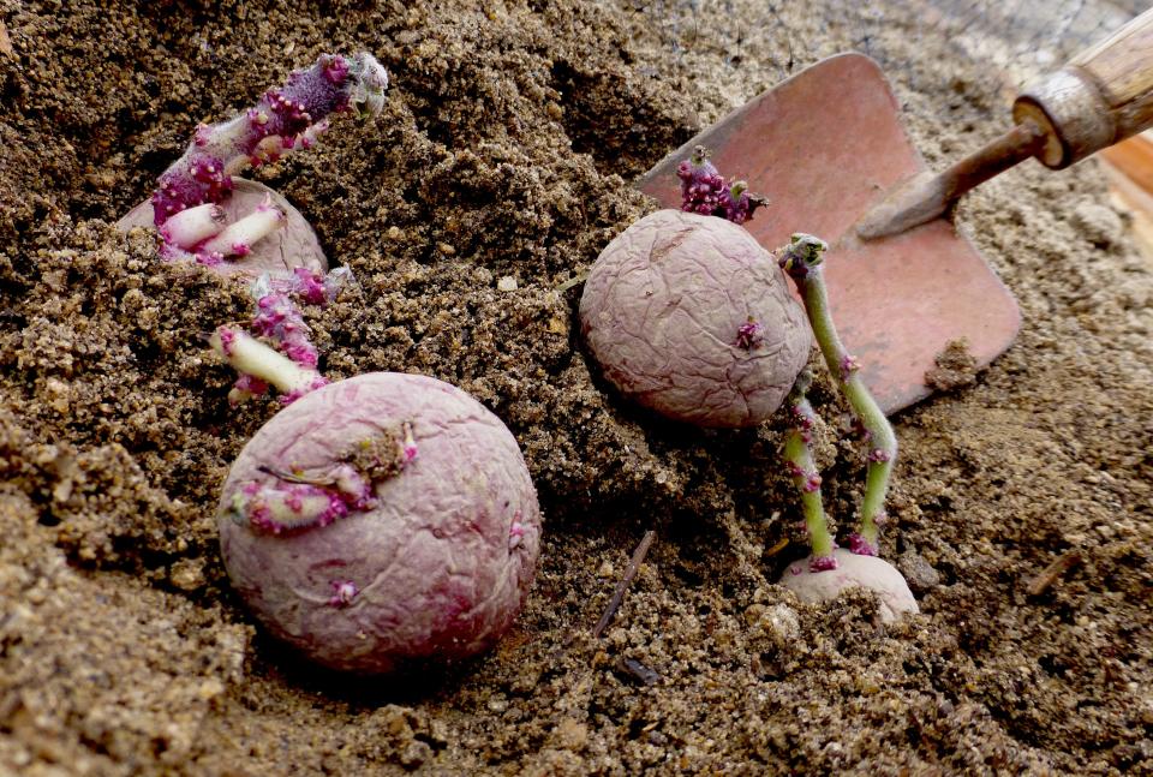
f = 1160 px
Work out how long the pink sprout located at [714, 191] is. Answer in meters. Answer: 0.021 m end to end.
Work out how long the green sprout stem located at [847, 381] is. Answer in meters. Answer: 0.076 m end to end.
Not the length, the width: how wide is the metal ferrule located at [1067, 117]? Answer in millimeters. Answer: 22 mm or so.
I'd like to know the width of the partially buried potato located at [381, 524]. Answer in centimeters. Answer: Something like 5.7 cm.
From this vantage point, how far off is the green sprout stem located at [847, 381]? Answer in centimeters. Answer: About 26.9 cm.
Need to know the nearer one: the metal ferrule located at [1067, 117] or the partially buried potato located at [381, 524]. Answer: The partially buried potato is in front.
